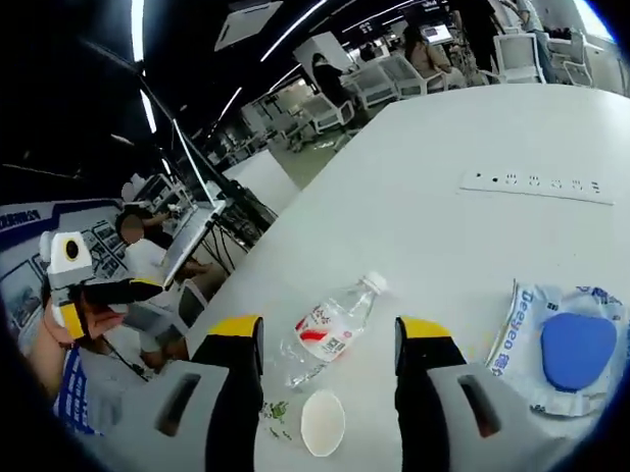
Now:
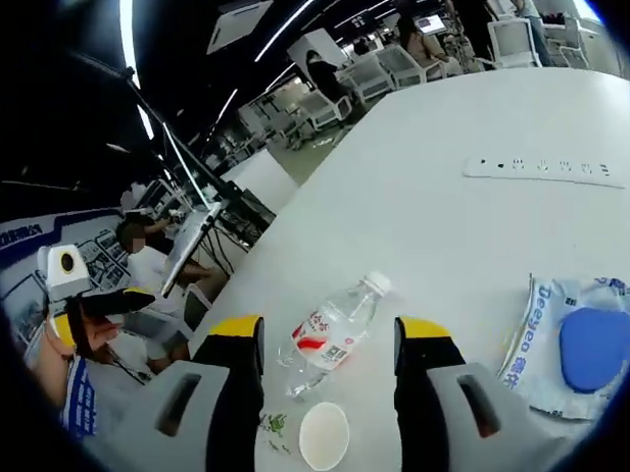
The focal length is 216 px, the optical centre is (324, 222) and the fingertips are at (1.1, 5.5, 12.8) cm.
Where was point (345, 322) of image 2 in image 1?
[345, 317]
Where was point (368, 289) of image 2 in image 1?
[367, 288]
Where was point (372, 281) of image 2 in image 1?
[370, 281]
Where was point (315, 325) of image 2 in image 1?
[317, 319]
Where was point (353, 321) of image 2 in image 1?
[353, 316]
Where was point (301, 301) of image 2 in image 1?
[300, 301]
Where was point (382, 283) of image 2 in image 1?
[379, 283]
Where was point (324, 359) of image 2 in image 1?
[324, 350]
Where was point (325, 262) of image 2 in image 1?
[325, 263]
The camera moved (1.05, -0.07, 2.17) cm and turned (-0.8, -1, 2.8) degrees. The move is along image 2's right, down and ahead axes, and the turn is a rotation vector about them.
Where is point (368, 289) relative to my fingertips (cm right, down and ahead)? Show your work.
Same point in image 1: (367, 288)
Lens distortion: small
Without the rotation = (367, 288) rotated by (0.8, 1, -2.8) degrees = (374, 283)
Parallax in x = 374 - 368 = 6 px, too small to triangulate
Estimated depth ~ 20.8 cm
Right of the camera ~ 4.5 cm
Down from the camera ~ 6.8 cm
Offset = (right, down, depth) - fingertips = (4.5, 6.8, 20.8) - (1.1, 5.5, 12.8) = (3.4, 1.3, 8.0) cm
Would closing now pinch that exact spot? no
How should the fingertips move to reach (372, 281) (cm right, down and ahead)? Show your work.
Same point in image 1: (370, 281)
Lens distortion: small
Without the rotation = (370, 281) rotated by (0.8, 1, -2.8) degrees = (377, 276)
Parallax in x = 377 - 372 = 5 px, too small to triangulate
Estimated depth ~ 21.0 cm
Right of the camera ~ 4.9 cm
Down from the camera ~ 6.0 cm
Offset = (right, down, depth) - fingertips = (4.9, 6.0, 21.0) - (1.1, 5.5, 12.8) = (3.8, 0.5, 8.2) cm
Would closing now pinch that exact spot? no
